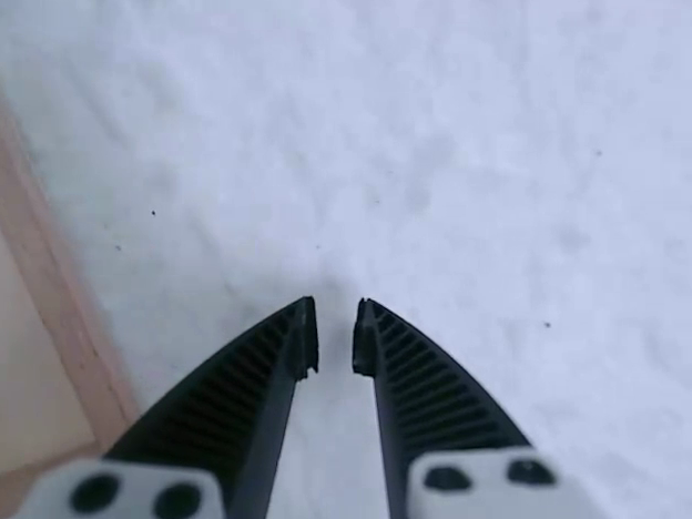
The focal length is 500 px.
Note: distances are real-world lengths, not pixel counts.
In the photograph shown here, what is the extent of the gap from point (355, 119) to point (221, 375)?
0.075 m

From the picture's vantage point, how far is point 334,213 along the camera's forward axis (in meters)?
0.137

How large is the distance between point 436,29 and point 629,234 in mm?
75

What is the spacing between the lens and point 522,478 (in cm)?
7.5

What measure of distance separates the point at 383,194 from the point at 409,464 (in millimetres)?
75

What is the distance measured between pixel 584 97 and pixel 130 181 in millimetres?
125

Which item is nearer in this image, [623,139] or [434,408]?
[434,408]

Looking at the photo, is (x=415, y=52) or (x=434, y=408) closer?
(x=434, y=408)

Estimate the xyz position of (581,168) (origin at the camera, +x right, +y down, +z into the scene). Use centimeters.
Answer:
(6.3, -2.4, 13.3)

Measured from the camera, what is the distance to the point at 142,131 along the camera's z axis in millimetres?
138

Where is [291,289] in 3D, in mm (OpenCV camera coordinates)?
(-15, 8, 138)

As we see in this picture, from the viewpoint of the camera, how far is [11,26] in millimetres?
138

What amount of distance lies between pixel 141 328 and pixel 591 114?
135 mm

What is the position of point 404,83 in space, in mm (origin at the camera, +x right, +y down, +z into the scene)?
(16, -47, 134)

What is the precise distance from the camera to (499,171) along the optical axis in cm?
13.4

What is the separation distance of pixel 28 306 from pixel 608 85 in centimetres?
16.7

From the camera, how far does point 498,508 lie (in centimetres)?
7.0

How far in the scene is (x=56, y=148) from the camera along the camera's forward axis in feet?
0.454

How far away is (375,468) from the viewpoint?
0.140 m

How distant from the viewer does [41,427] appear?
0.461 feet

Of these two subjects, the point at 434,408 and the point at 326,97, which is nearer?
the point at 434,408
